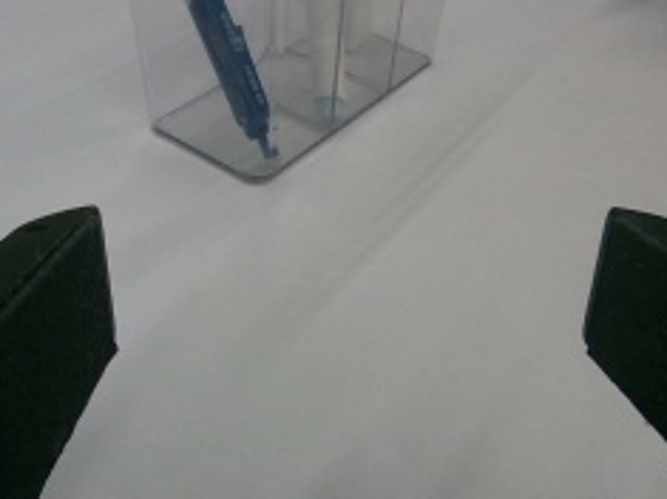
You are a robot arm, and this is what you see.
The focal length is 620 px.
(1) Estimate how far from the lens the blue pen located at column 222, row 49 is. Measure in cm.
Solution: about 19.6 cm
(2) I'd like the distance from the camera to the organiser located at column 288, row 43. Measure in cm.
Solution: about 19.6 cm
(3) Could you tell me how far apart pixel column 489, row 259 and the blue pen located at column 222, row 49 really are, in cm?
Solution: about 10.9 cm
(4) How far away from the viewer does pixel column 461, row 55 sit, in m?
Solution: about 0.312 m
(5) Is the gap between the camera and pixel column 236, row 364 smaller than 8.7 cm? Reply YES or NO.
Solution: NO
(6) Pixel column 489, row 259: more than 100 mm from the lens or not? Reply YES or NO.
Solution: YES
